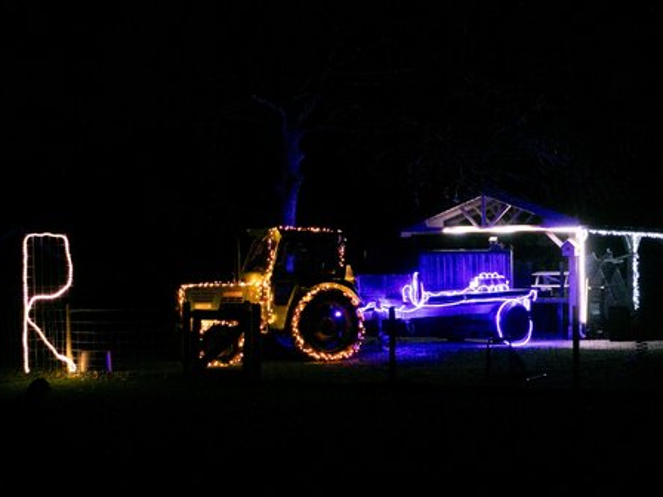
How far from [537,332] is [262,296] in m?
9.02

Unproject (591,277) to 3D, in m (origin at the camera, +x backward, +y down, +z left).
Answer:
(-25.28, 0.64, -5.72)

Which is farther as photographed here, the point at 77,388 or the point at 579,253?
the point at 579,253

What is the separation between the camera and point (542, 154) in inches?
1158

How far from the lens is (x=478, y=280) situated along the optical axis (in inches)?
966

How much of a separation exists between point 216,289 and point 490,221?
8391mm

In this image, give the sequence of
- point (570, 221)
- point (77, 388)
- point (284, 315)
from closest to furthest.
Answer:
1. point (77, 388)
2. point (284, 315)
3. point (570, 221)

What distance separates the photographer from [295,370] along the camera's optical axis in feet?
59.4

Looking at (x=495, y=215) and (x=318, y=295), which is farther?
(x=495, y=215)

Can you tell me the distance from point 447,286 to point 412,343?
144cm

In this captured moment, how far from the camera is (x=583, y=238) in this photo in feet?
79.3

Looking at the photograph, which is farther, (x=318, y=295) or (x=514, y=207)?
(x=514, y=207)

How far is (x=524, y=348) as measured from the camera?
883 inches

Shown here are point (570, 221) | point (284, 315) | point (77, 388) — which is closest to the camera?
point (77, 388)

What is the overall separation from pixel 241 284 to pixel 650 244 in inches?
533

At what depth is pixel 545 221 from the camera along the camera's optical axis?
24871 millimetres

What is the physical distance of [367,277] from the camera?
22955 millimetres

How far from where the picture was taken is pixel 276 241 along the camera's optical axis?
20.1 meters

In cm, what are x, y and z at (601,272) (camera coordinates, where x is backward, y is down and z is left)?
(-2539, 54, -598)

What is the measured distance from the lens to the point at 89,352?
61.0 ft

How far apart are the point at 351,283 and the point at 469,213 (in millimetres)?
6475

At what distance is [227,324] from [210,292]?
659 mm

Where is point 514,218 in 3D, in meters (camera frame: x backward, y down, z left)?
(-25.73, -0.68, -4.10)
